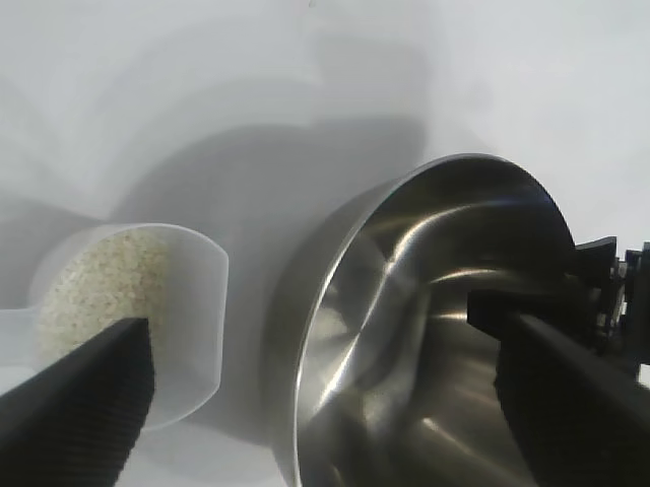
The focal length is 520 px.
Compute the depth of pixel (419, 370) in camera coordinates.
Answer: 14.0 inches
Need to know if pixel (516, 92) is further from the camera than pixel (458, 354).
Answer: yep
I'd like to know which is nearer the camera: pixel (40, 292) or pixel (136, 324).
Answer: pixel (136, 324)
between pixel (608, 427) and pixel (339, 59) which is further from camera
Answer: pixel (339, 59)
What is the Euclidean distance between pixel (516, 92) and pixel (458, 354)?
Answer: 9.1 inches
What's the distance between pixel (339, 59) and pixel (136, 324)?
Answer: 10.4 inches
